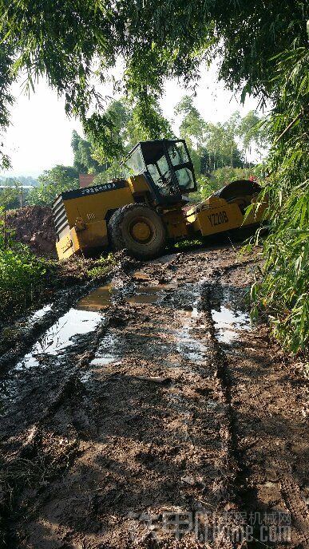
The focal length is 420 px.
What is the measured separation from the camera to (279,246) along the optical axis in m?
3.08

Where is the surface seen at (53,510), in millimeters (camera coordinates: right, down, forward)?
(-488, 1134, 2025)

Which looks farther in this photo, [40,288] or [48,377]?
[40,288]

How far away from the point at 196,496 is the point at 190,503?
2.1 inches

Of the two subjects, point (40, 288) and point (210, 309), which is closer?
point (210, 309)

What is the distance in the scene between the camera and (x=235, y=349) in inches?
154

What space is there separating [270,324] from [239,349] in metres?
0.47

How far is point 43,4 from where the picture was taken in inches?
185

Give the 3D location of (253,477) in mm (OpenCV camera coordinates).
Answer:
(506, 1039, 2154)

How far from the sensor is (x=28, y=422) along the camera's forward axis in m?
2.87

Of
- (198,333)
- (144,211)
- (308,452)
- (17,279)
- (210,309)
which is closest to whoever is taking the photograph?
(308,452)

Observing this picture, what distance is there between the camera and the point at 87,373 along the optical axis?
3.59m

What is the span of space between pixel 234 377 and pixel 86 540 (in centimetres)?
177

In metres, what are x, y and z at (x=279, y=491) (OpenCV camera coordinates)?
(0.61, 1.06, 2.05)

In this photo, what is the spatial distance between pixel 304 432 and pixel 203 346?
1598 millimetres

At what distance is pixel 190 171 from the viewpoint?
416 inches

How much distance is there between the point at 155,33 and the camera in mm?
6062

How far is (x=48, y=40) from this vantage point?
4.95 m

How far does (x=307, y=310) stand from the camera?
99.2 inches

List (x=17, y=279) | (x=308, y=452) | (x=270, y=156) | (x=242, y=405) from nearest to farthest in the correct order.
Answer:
(x=308, y=452)
(x=242, y=405)
(x=270, y=156)
(x=17, y=279)

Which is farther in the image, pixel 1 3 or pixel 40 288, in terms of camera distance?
pixel 40 288

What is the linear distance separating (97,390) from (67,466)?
94 cm

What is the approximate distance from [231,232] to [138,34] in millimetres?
5440
